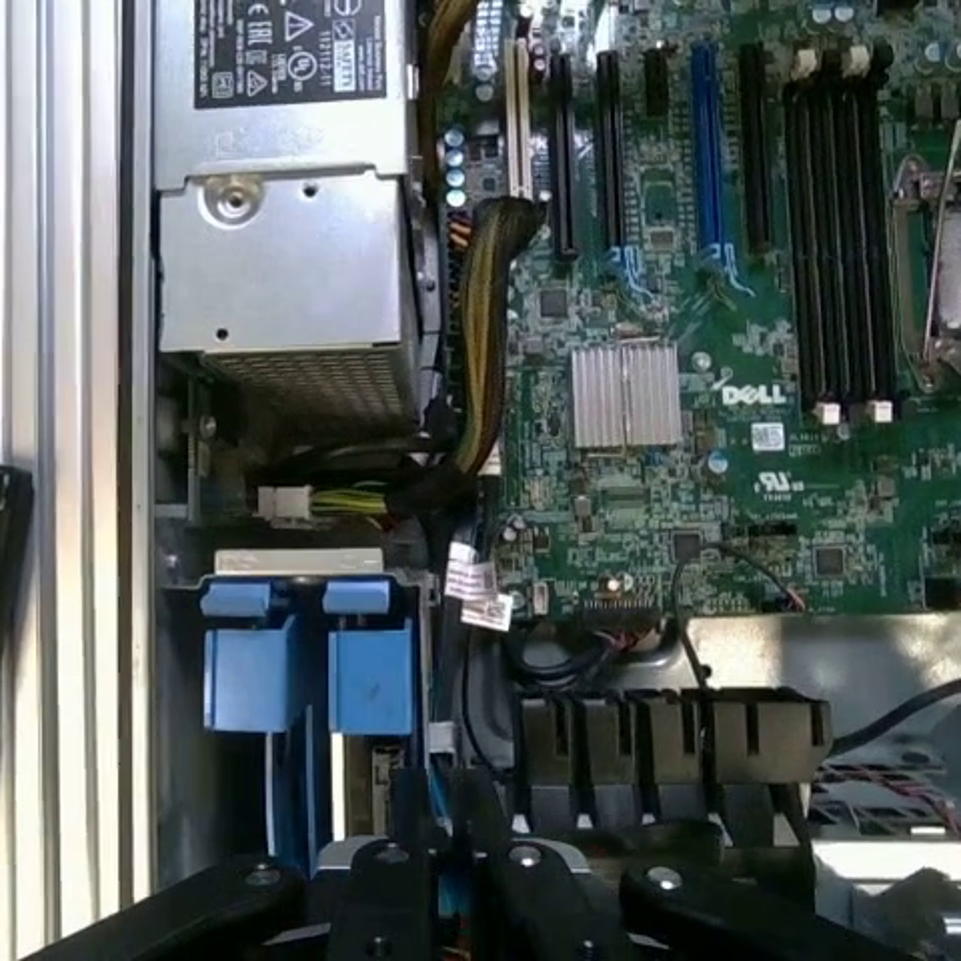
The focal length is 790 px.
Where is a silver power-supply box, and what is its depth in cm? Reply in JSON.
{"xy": [285, 115], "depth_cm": 20.1}
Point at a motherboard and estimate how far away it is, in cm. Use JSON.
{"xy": [765, 361], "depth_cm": 32.9}
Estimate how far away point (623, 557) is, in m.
0.328
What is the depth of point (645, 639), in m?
0.336
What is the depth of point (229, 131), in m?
0.201
